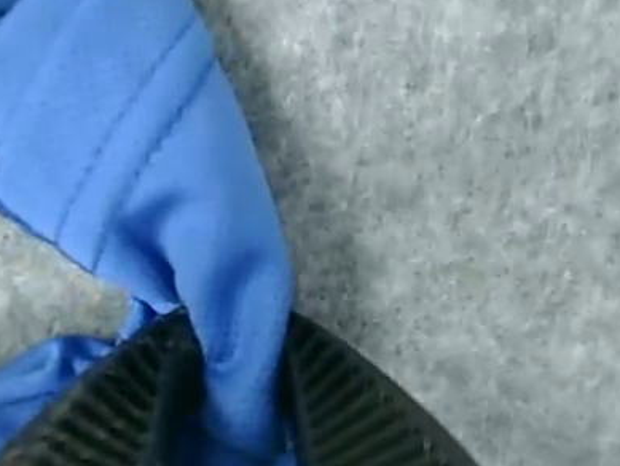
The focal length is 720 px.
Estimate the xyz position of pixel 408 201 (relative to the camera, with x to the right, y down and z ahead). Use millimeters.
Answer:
(17, -5, 122)

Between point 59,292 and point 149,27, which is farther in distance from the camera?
point 59,292

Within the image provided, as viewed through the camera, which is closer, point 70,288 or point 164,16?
point 164,16

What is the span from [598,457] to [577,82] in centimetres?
6.5

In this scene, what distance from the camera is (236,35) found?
11.8cm

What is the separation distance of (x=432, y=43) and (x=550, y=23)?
1.8 cm

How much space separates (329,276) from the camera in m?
0.125

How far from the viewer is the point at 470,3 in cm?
11.5

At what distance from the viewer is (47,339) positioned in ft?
0.395

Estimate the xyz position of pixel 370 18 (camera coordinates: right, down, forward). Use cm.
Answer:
(1.0, -3.4, 11.6)

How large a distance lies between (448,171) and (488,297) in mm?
23

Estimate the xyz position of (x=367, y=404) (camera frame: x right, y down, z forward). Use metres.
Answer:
(0.008, 0.024, 0.103)

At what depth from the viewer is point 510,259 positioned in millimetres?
123

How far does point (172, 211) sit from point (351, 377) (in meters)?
0.036

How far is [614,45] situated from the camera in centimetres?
11.6

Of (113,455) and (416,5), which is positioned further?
(416,5)

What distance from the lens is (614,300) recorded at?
124 mm

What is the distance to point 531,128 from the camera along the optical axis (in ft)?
0.390

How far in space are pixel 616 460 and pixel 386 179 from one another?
64mm

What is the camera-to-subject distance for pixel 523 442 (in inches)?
5.10
